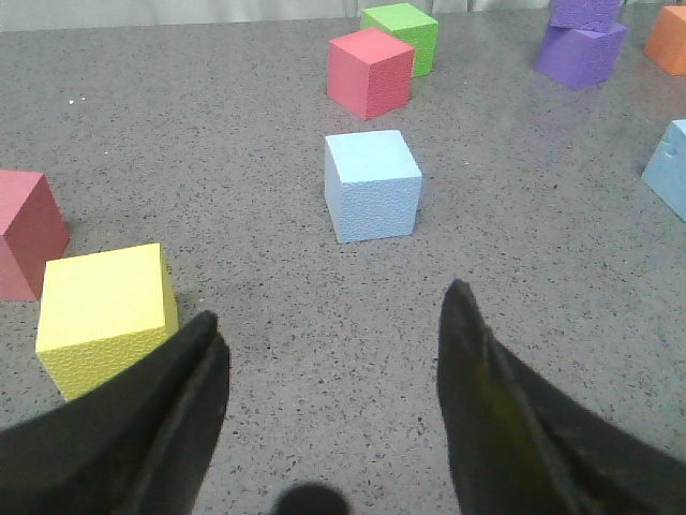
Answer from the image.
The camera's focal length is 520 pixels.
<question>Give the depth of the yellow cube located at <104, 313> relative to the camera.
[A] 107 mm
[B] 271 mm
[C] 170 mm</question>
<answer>B</answer>
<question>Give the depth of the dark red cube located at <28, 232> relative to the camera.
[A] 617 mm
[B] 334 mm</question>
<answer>B</answer>
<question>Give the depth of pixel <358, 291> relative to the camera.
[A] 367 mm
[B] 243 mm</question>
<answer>A</answer>
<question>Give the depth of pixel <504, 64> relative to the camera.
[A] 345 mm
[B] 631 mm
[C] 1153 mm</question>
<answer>B</answer>
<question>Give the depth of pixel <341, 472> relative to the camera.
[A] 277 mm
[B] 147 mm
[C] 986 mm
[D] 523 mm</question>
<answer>A</answer>
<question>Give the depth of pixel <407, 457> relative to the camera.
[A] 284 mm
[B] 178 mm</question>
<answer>A</answer>
